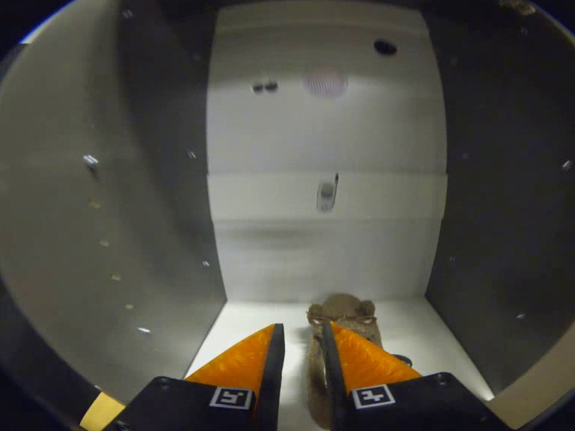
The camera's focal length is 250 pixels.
- viewer distance to the point at column 145, row 175: 21 cm
- deeper object, the point at column 466, row 252 vs the point at column 209, row 221: the point at column 209, row 221
- the point at column 344, row 255 depth value: 34 cm
- depth of the point at column 439, row 60: 24 cm
- Euclidean the point at column 209, row 221–the point at column 453, row 124: 37 cm
